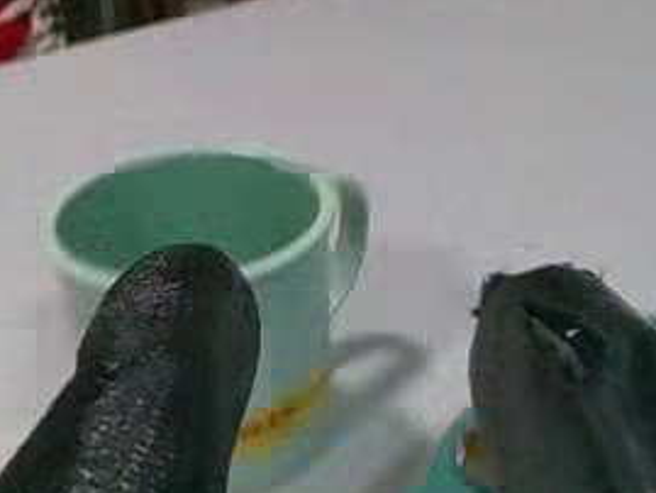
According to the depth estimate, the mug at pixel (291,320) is twenty-seven centimetres from the camera.
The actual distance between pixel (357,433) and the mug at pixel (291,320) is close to five centimetres.
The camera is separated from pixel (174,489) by seven centimetres.
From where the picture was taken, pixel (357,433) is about thirty centimetres away.
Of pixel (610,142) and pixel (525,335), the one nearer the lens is pixel (525,335).
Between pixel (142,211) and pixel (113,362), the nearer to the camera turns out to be pixel (113,362).
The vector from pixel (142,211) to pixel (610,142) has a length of twenty-six centimetres.
